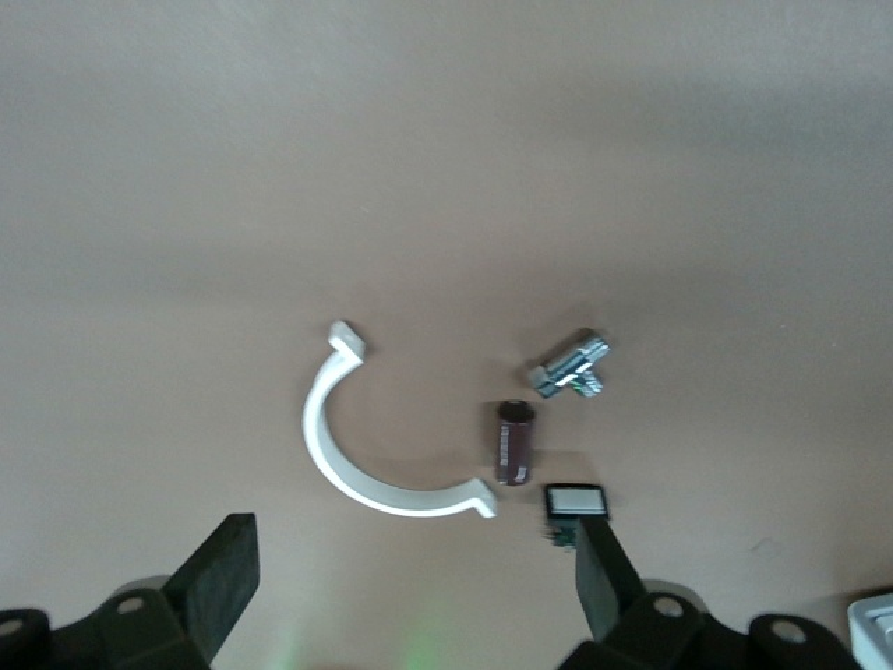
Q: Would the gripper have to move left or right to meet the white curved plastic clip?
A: left
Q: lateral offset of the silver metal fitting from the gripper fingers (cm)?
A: right 9.4
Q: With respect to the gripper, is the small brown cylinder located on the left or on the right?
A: right
